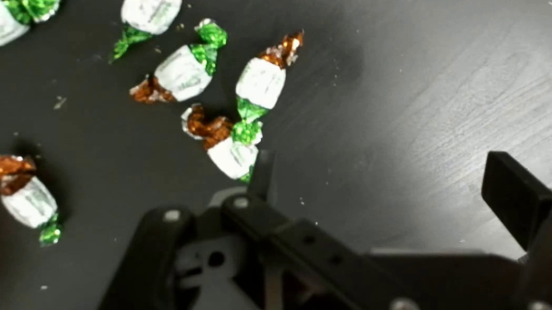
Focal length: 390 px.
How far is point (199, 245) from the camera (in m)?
0.109
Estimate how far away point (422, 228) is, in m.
0.254
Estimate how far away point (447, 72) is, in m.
0.216
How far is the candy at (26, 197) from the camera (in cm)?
21.2
